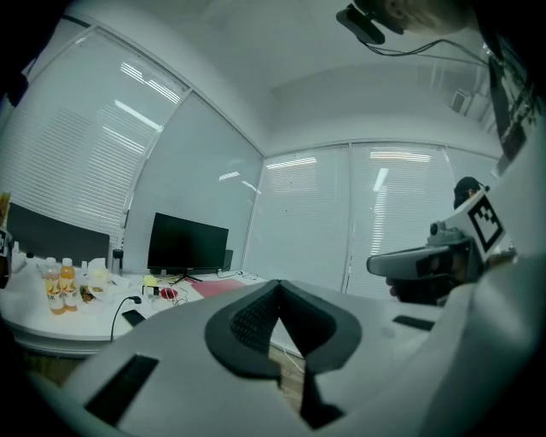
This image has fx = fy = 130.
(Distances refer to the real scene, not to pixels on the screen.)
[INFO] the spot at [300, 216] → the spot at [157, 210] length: 4ft.
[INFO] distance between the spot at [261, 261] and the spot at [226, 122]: 5ft.
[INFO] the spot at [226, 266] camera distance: 4ft.
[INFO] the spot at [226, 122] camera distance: 4ft.
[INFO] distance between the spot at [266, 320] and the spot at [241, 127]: 6ft.
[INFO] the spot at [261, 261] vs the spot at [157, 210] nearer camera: The spot at [157, 210].
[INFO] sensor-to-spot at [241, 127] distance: 4ft.
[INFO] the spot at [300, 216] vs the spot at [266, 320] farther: The spot at [300, 216].
